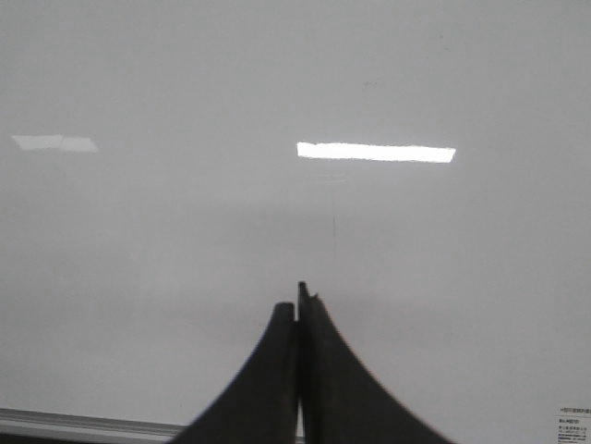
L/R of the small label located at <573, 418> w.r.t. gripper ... right
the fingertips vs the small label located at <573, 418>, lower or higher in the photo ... higher
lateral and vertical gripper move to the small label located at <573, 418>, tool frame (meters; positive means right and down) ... [0.19, 0.17]
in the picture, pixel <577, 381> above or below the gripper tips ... below
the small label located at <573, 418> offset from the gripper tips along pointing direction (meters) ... 0.14
